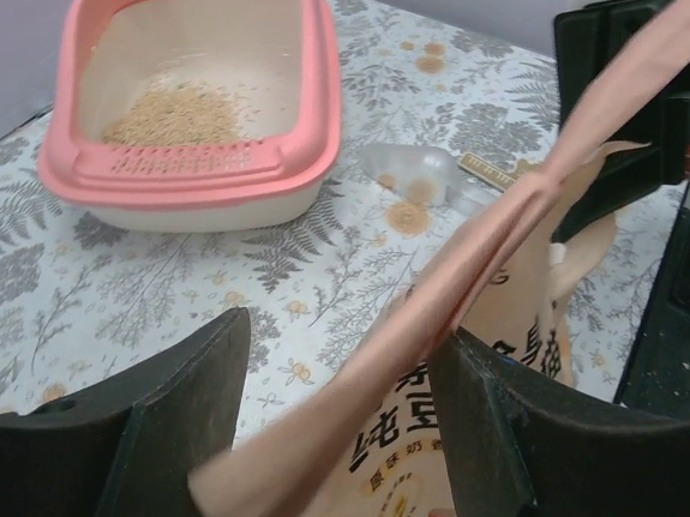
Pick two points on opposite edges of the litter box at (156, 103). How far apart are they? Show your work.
Actual span ≈ 26.4 cm
Opposite edges: (55, 103), (340, 103)
Span in the image = 340 - 55 = 285 px
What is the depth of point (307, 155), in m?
0.41
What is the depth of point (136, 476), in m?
0.07
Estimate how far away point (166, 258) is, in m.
0.46
